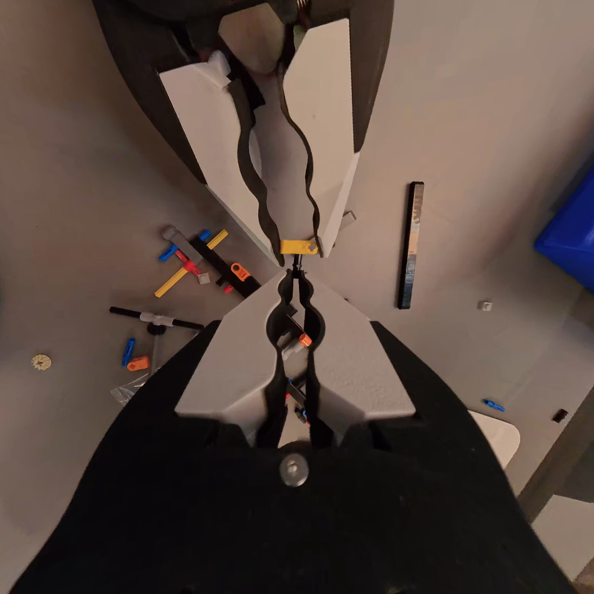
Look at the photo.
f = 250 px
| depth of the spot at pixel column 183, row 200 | 0.183 meters |
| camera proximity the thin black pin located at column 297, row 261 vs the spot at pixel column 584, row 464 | The thin black pin located at column 297, row 261 |
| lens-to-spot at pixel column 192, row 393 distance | 0.068 meters |
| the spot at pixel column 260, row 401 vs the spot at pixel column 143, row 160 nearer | The spot at pixel column 260, row 401 |
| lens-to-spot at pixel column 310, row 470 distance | 0.050 meters |
